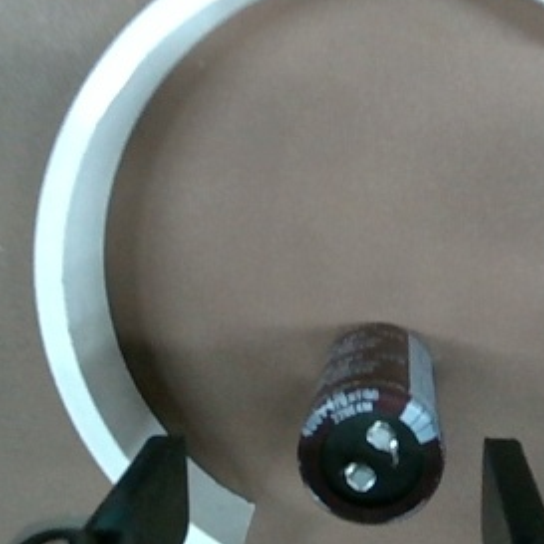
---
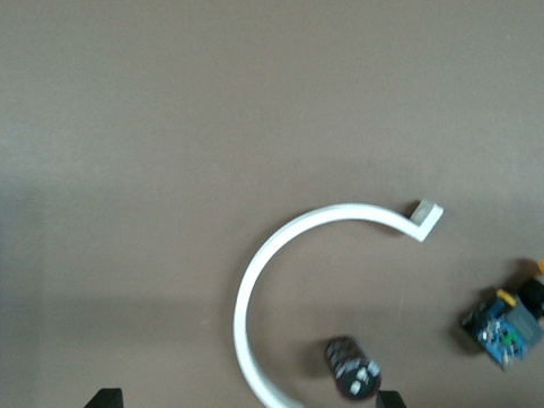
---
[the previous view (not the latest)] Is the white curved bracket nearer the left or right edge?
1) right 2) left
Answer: 2
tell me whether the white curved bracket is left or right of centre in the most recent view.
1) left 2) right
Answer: 2
